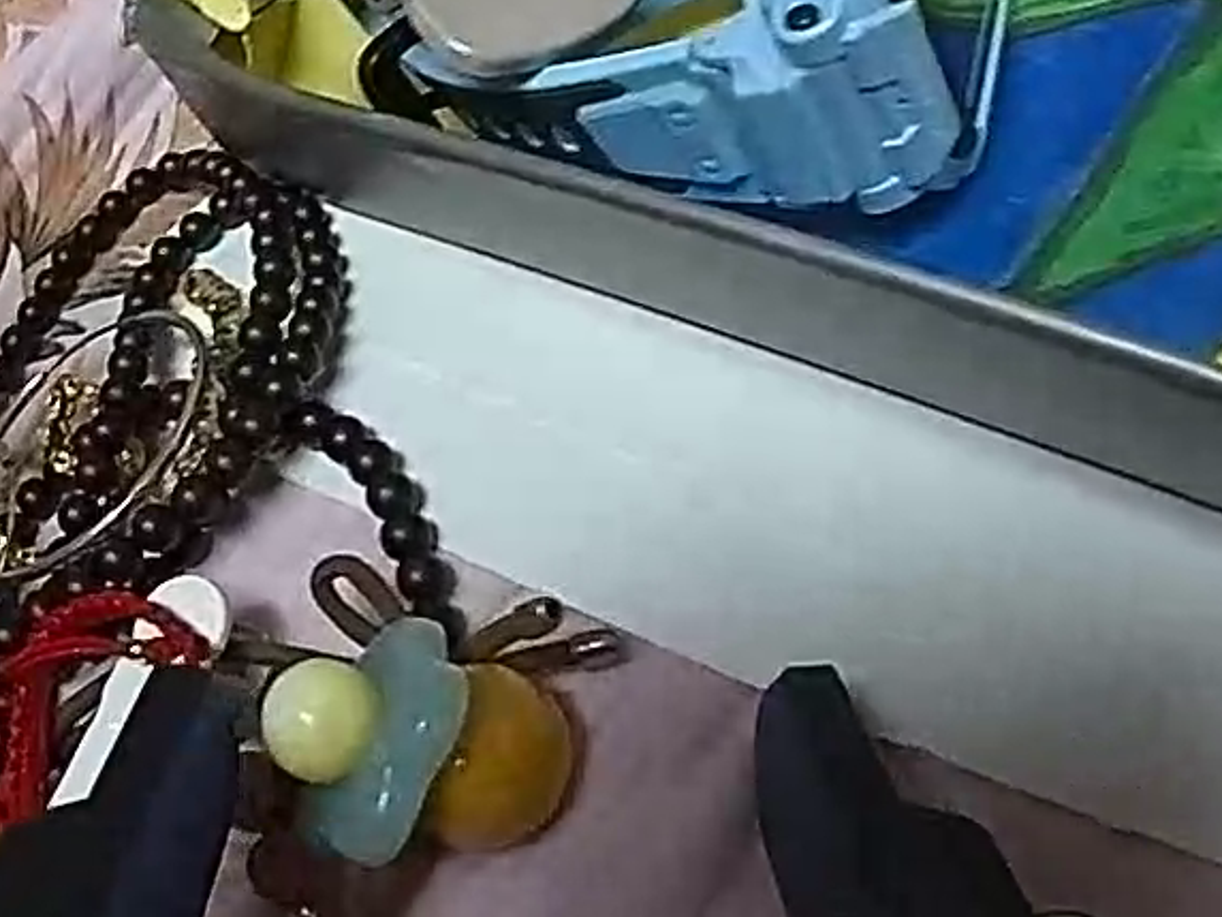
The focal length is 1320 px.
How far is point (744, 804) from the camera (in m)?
0.115
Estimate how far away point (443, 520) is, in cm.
14.7
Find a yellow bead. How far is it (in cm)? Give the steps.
Location: (509, 768)
Endpoints: (482, 848), (533, 683)
Size in pixels = sqrt((533 - 482)**2 + (848 - 683)**2) = 173 px
Real size ~ 1.6 cm
Depth = focal length * real size / size in pixels = 1320 * 1.6 / 173 = 12.2 cm
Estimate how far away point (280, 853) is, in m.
0.126
